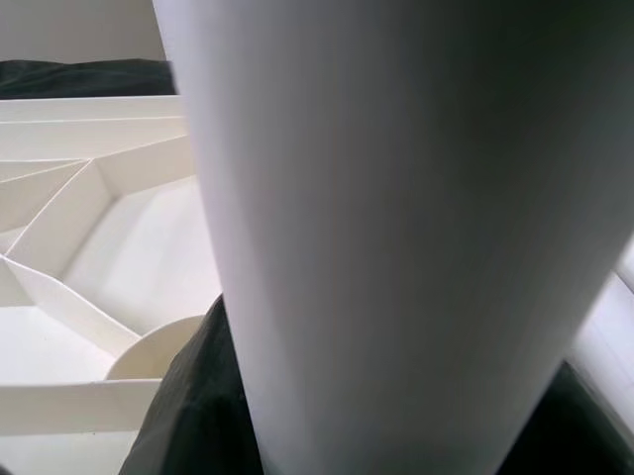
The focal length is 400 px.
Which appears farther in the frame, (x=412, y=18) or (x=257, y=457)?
(x=257, y=457)

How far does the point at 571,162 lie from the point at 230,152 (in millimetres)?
39

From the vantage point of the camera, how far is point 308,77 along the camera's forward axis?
0.136 feet

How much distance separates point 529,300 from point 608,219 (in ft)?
0.045

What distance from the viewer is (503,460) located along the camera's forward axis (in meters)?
0.068

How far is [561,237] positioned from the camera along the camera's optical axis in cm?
4.8

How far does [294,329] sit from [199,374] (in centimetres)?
1.7

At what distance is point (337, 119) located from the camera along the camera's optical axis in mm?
42

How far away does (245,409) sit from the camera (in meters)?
0.061

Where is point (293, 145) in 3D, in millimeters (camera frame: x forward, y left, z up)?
(45, 2, 9)

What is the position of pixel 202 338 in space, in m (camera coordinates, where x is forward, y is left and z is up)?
(0.066, 0.019, -0.018)

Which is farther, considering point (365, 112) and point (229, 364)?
point (229, 364)

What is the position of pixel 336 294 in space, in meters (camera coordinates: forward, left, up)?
(0.051, -0.003, -0.008)

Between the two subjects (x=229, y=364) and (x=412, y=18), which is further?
(x=229, y=364)

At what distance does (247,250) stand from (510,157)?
0.034 m

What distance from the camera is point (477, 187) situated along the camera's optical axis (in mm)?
43

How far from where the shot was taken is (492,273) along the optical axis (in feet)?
0.159

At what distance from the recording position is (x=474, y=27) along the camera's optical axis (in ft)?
0.121

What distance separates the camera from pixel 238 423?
6.0cm

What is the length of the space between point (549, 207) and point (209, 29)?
0.142ft
